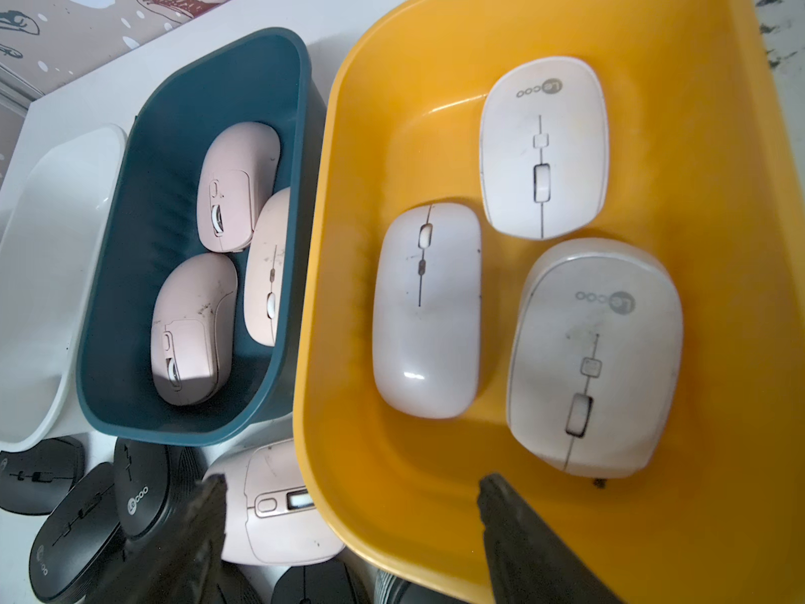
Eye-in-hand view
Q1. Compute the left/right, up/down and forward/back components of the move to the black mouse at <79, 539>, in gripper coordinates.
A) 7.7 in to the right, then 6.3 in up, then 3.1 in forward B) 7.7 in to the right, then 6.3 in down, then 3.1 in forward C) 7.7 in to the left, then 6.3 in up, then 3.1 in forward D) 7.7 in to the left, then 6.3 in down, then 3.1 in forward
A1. D

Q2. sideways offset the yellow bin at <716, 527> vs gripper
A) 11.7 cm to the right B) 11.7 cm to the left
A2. A

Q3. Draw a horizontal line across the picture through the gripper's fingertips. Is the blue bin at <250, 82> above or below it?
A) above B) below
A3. A

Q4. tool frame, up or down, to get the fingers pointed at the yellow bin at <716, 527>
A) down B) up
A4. A

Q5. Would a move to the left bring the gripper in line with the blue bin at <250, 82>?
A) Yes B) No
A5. A

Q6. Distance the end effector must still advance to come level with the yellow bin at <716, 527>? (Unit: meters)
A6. 0.005 m.

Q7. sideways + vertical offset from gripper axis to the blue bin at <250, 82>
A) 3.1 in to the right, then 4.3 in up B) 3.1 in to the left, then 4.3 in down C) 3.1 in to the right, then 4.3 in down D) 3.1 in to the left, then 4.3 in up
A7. D

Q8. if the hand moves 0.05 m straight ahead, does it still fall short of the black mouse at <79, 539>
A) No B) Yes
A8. B

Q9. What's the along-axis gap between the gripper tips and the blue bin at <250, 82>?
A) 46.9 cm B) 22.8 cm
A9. B

